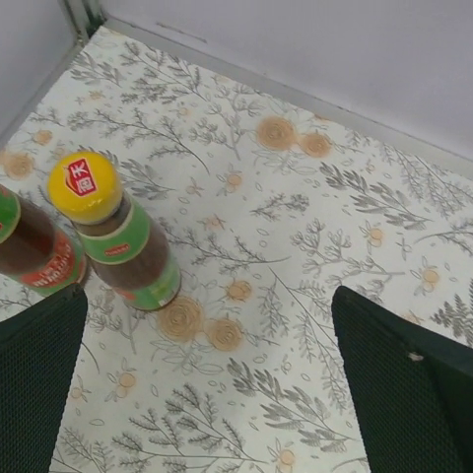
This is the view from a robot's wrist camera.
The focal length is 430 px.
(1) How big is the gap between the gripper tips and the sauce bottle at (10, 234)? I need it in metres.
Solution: 0.162 m
